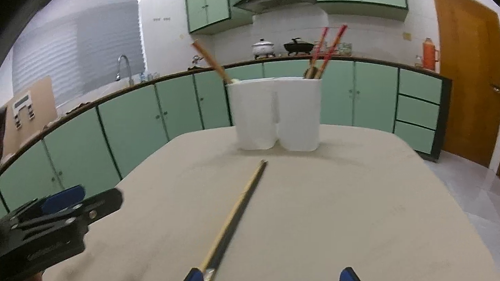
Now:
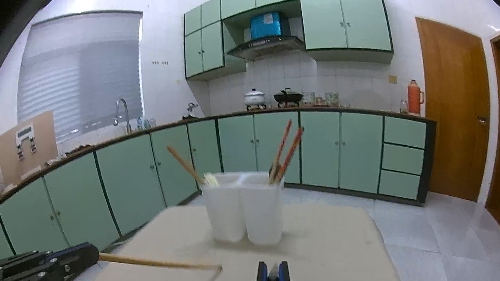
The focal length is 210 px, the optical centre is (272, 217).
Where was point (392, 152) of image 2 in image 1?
[407, 105]
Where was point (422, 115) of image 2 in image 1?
[437, 72]
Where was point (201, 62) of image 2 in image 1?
[206, 15]
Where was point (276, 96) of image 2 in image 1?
[286, 45]
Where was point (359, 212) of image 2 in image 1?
[392, 134]
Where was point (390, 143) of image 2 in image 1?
[405, 95]
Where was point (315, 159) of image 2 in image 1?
[328, 106]
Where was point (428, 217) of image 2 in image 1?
[442, 173]
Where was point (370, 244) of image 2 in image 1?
[412, 158]
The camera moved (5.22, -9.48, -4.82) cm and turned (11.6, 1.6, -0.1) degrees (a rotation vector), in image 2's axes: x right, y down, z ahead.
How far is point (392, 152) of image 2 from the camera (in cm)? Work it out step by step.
In image 1: (407, 105)
Lens distortion: too large to triangulate
Estimated depth ≈ 147.2 cm
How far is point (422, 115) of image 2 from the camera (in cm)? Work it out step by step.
In image 1: (437, 72)
Lens distortion: too large to triangulate
Estimated depth ≈ 156.0 cm
